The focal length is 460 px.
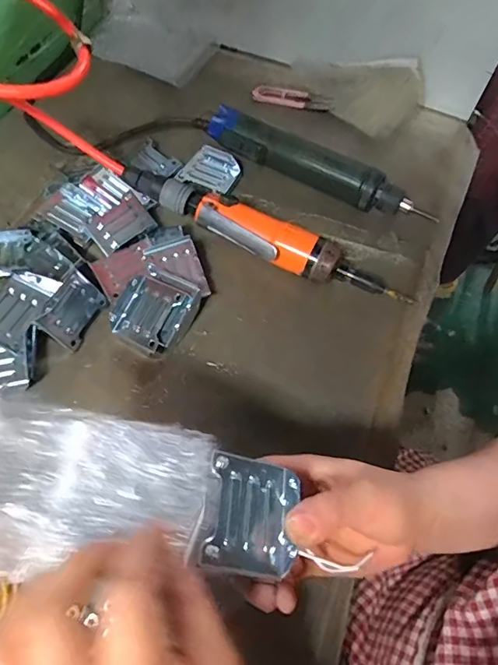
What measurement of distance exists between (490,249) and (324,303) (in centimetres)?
106.7

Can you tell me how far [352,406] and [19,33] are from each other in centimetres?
52.2

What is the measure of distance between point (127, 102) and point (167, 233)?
7.82 inches

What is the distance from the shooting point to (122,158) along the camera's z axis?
1.659 ft

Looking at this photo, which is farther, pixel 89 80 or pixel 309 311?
pixel 89 80

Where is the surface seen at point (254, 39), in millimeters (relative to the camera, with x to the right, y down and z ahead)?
(8, -379, 600)

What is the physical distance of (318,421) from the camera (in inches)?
14.98

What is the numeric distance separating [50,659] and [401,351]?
13.31 inches

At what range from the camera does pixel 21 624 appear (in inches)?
6.30

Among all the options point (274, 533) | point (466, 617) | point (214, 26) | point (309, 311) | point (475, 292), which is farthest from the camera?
point (475, 292)

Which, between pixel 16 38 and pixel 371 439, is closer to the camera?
pixel 371 439

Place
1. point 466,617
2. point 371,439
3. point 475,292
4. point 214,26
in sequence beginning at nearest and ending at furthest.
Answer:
point 466,617 < point 371,439 < point 214,26 < point 475,292

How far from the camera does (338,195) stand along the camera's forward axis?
1.608ft

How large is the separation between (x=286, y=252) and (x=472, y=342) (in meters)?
1.018

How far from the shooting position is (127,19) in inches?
24.17

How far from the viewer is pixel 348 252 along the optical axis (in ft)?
1.507

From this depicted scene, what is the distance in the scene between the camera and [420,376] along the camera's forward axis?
1.230 meters

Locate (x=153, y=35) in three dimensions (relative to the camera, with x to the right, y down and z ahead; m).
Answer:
(-0.126, -0.392, 0.612)

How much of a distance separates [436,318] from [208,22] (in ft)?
3.162

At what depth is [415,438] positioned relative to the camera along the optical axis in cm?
118.0

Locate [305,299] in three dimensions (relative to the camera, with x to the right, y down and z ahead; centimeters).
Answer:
(5.2, -3.1, 42.8)

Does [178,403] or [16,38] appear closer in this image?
[178,403]

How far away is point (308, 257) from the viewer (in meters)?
0.426
